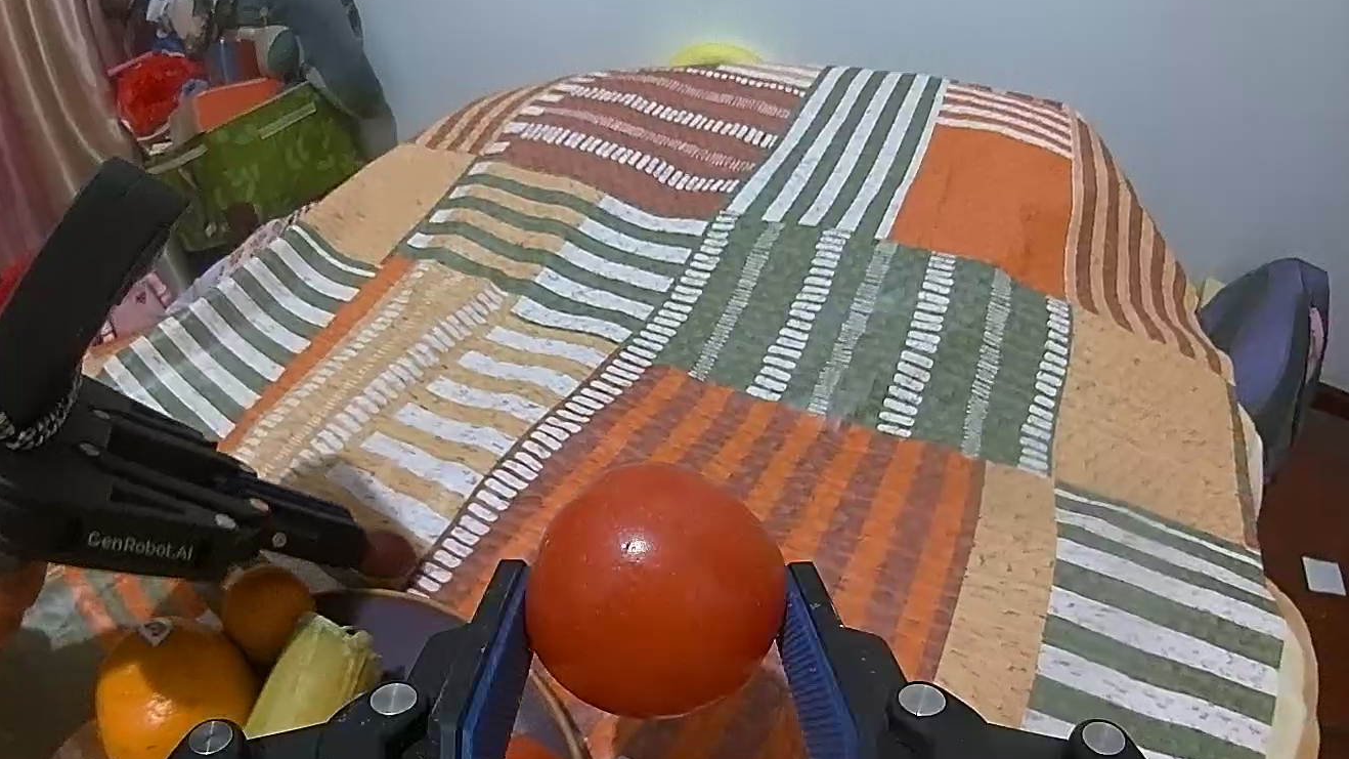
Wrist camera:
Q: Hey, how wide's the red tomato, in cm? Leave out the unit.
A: 4.5
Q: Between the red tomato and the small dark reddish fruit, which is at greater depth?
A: small dark reddish fruit
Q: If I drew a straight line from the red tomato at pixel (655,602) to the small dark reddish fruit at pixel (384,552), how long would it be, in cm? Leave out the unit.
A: 18.0
